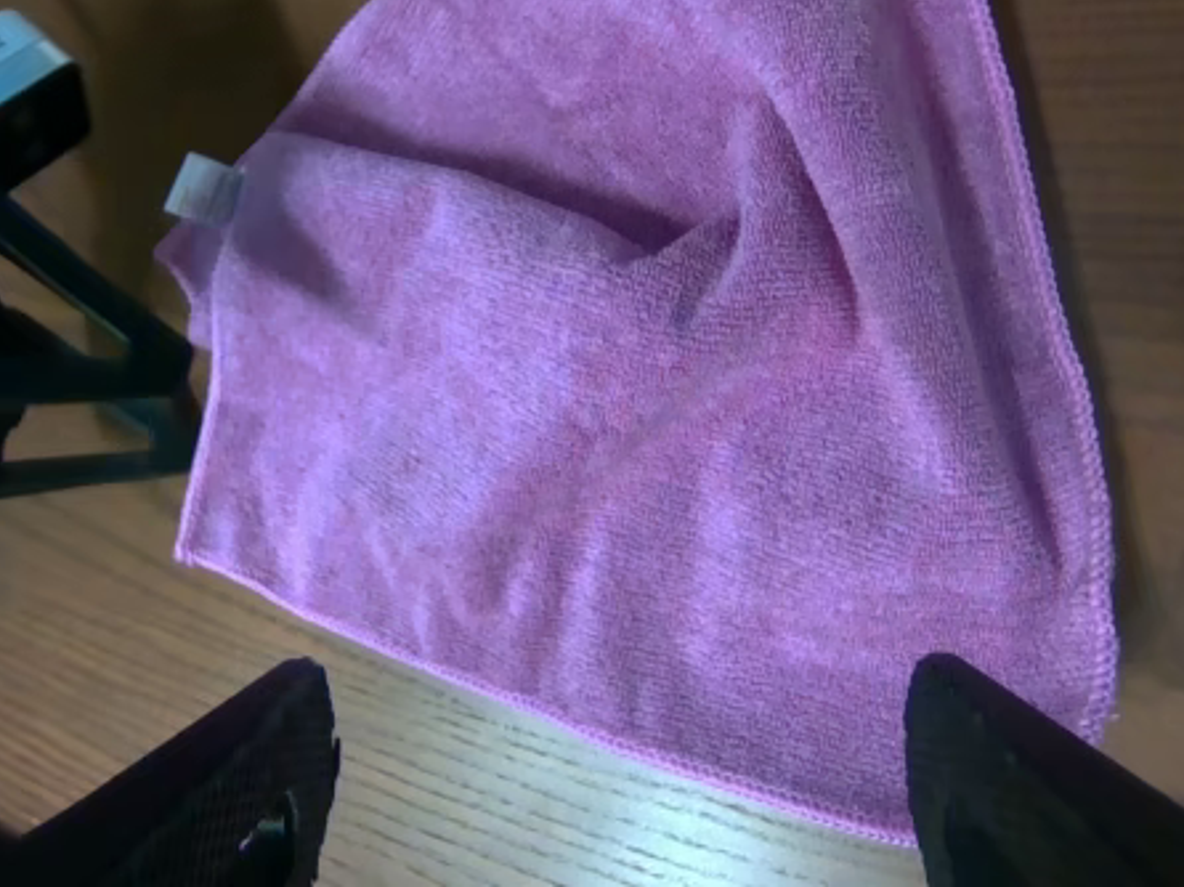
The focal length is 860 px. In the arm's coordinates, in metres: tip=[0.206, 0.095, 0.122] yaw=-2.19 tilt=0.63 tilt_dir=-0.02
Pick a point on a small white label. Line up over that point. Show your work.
Small white label: pixel (197, 187)
Where the gripper would land: (812, 584)
Gap right in the image ≈ -0.183 m
Gap up in the image ≈ 0.115 m
Image right, in the arm's axes = (cos(yaw), sin(yaw)) = (cos(-2.19), sin(-2.19)) = (-0.580, -0.814)
Image up, in the arm's axes = (-sin(yaw), cos(yaw)) = (0.814, -0.580)
Move = gap right * image right + gap up * image up = -0.183 * (-0.580, -0.814) + 0.115 * (0.814, -0.580) = (0.200, 0.082) m
New position = tip + move = (0.206, 0.095) + (0.200, 0.082) = (0.406, 0.177) m
Distance to move = sqrt(0.200^2 + 0.082^2) = 0.216 m
Lined up before the move (within 0.02 m)? 0.216 >= 0.02, so no
